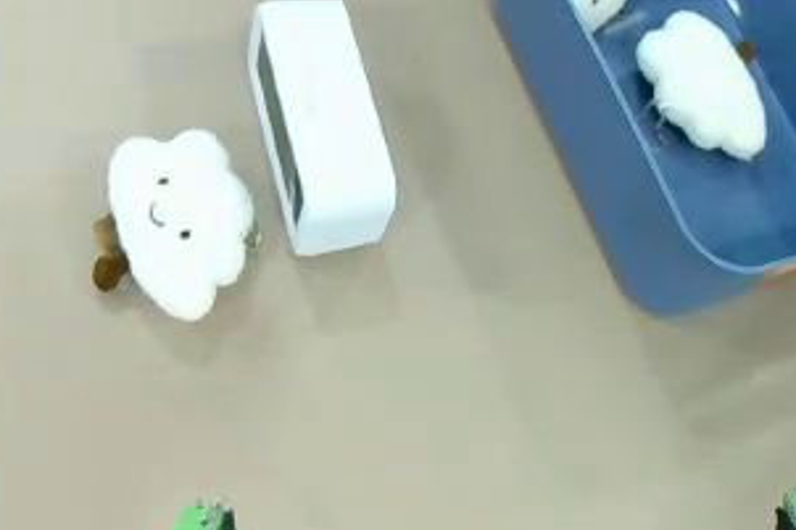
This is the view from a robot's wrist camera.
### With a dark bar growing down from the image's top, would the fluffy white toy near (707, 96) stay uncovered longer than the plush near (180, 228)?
No.

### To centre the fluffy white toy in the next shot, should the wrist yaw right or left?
Right.

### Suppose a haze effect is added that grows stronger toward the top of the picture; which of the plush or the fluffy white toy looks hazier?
The fluffy white toy.

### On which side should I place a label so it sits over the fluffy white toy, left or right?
Right.

